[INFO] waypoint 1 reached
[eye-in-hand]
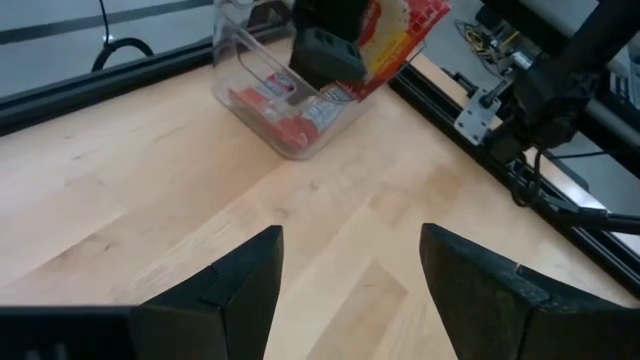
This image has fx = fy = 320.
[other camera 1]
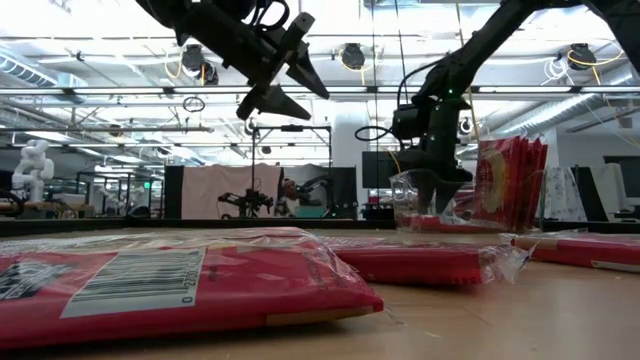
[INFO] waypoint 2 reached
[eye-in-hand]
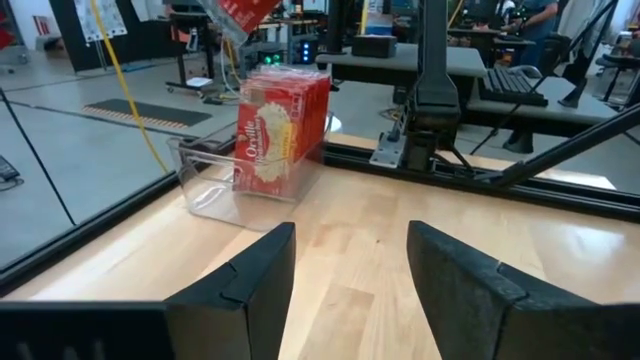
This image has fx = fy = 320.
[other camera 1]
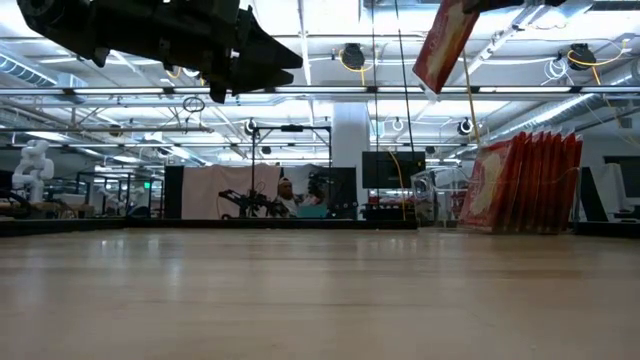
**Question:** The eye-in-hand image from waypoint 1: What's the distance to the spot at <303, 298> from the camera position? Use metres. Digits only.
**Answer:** 0.284

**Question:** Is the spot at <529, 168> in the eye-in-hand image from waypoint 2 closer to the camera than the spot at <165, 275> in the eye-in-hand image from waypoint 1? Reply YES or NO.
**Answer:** NO.

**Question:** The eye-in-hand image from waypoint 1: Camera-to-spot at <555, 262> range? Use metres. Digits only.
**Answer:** 0.452

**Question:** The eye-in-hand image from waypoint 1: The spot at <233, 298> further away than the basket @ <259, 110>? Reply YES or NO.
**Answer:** NO.

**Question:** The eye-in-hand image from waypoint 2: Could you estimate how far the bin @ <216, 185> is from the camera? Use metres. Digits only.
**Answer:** 0.484

